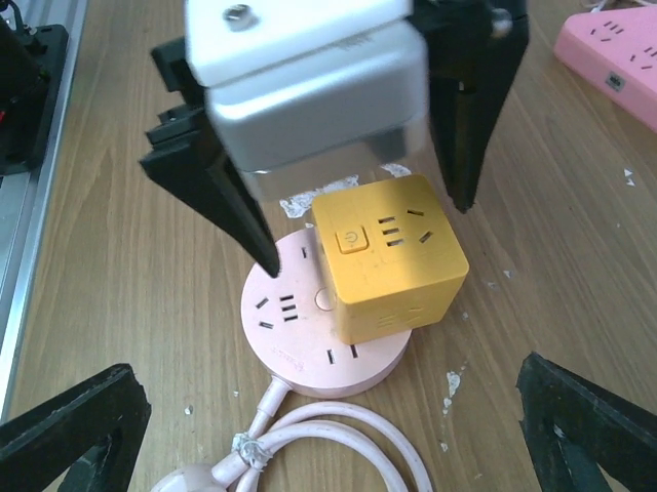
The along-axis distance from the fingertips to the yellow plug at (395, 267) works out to 0.080 m.
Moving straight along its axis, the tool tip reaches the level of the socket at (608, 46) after 0.298 m.
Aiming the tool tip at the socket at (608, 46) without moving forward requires 0.230 m to the right and 0.076 m up.
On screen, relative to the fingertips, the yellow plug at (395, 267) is higher.
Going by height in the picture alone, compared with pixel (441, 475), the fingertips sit higher.
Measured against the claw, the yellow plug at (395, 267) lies right.
